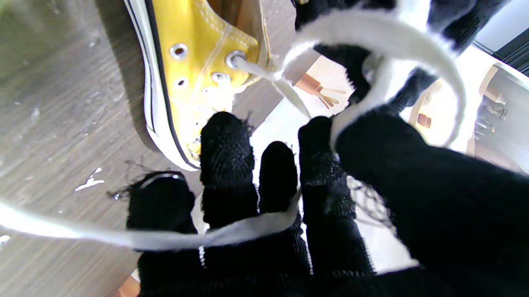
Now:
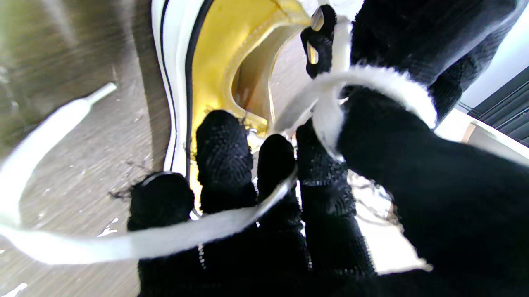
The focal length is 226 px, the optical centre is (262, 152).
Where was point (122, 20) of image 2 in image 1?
out of view
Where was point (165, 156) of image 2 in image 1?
[144, 97]
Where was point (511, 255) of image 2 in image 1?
on the gripper
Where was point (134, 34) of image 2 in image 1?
out of view
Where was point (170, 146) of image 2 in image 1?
[149, 85]
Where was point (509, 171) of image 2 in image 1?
on the gripper
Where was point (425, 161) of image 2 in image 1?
on the gripper
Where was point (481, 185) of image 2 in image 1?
on the gripper
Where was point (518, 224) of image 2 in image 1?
on the gripper
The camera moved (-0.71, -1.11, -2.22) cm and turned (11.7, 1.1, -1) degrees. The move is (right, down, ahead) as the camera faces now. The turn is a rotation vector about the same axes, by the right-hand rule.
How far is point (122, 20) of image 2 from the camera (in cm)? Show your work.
Same point in image 1: out of view, so can't triangulate
Depth ≈ 10.0 cm
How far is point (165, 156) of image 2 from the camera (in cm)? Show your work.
Same point in image 1: (144, 97)
Lens distortion: small
With the camera's turn undone = (144, 97) rotated by (-11.7, -1.1, 1) degrees = (142, 142)
Shift in x = 142 - 165 = -23 px
Pixels from centre = 142 - 262 = -120 px
Depth = (focal length × move right - pixels from centre × move ahead) / shift = (226 × (-0.71) - (-120) × (-2.22)) / (-23) = (-160.46 - 266.4) / (-23) = -426.86 / (-23) = 18.6 cm
